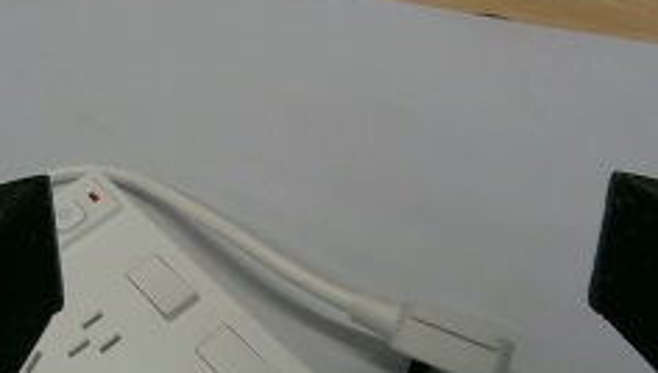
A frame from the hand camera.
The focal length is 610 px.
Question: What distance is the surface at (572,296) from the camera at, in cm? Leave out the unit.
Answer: 24.2

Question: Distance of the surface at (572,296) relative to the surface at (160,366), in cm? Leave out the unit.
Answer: 15.5

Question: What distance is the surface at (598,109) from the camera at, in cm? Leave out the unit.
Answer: 31.6

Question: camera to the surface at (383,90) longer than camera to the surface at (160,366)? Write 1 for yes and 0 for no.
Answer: 1

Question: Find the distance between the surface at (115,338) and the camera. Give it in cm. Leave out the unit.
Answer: 20.5

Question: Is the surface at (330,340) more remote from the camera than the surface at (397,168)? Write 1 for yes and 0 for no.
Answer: 0

